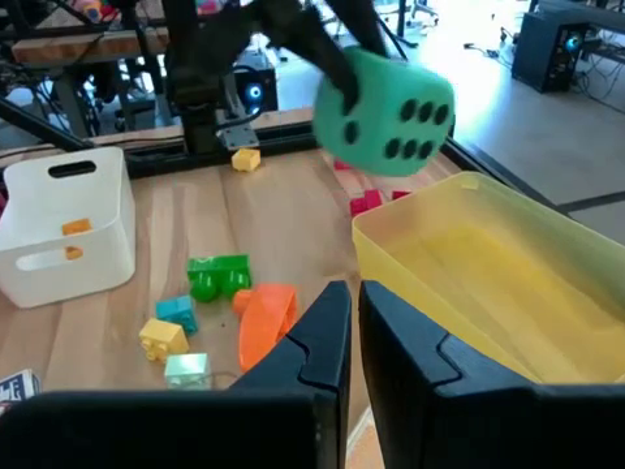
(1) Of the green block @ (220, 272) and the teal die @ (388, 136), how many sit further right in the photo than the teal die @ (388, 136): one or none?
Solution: None.
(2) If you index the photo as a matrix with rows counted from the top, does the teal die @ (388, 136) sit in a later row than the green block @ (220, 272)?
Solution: No.
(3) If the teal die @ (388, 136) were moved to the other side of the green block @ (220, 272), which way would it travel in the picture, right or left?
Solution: Left.
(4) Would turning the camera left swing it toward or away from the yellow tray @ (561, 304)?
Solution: Away from.
